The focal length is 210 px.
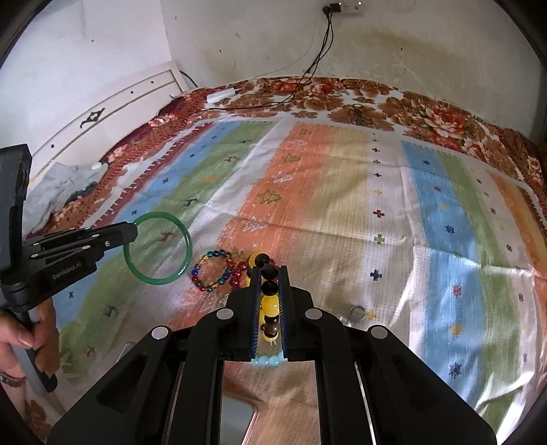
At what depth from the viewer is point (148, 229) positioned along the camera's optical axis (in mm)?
354

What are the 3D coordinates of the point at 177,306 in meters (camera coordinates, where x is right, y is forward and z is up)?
(-0.128, 0.247, -0.110)

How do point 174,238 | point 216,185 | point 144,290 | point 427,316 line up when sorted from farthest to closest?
point 216,185 → point 174,238 → point 144,290 → point 427,316

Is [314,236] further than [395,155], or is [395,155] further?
[395,155]

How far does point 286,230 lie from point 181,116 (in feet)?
2.688

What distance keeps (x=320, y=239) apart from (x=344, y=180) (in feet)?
0.516

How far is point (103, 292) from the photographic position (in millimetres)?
255

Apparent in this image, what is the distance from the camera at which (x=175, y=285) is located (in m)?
0.268

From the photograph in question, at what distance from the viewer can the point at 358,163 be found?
1.395ft

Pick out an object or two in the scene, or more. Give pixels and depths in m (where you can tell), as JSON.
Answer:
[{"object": "floral blanket", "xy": [427, 120], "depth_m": 0.560}, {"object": "white headboard", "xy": [113, 116], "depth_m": 0.690}, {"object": "multicoloured bead bracelet", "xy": [212, 272]}, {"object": "black-and-yellow bead bracelet", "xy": [268, 302]}, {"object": "small ring", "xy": [357, 312]}]

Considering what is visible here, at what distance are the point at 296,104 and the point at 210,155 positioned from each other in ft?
1.374

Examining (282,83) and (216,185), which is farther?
(282,83)

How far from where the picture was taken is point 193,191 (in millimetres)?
414

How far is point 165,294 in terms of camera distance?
258 mm

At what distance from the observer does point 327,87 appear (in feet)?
2.459

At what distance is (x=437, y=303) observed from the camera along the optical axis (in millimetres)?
203

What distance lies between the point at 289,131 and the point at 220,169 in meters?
0.239

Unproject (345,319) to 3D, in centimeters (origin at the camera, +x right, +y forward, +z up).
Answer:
(8.5, 21.8, -11.1)
